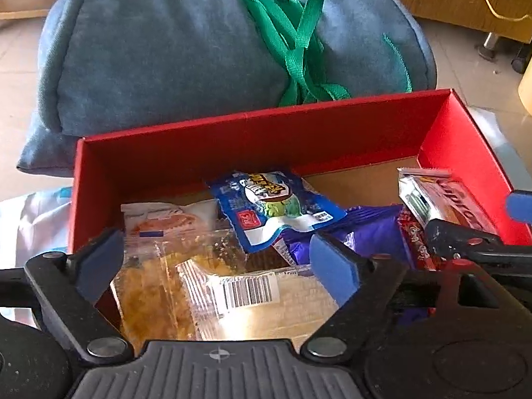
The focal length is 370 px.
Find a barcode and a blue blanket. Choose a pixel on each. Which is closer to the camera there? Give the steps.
Barcode: at (246, 290), depth ≈ 16.7 cm
Blue blanket: at (129, 53), depth ≈ 26.7 cm
Depths: 16.7 < 26.7
Answer: barcode
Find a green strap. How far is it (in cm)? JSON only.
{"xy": [284, 21], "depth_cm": 32.2}
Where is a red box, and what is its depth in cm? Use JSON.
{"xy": [429, 130], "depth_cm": 28.4}
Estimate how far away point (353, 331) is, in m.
0.06
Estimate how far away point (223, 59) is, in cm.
28.8
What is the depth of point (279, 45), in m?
0.31
